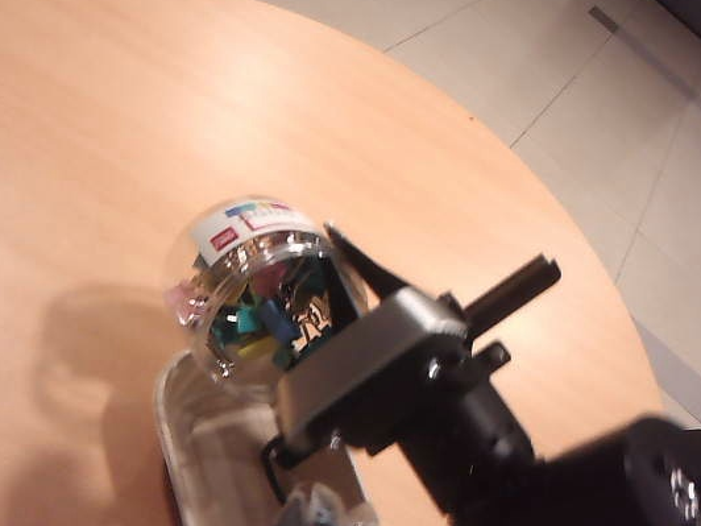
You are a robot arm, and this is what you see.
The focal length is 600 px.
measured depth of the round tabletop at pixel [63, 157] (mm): 486
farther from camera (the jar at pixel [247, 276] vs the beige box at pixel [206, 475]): beige box
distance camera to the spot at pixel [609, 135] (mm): 2621
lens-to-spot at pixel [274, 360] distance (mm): 318
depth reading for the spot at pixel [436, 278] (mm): 596
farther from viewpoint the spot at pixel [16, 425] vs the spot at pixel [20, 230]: spot at pixel [20, 230]
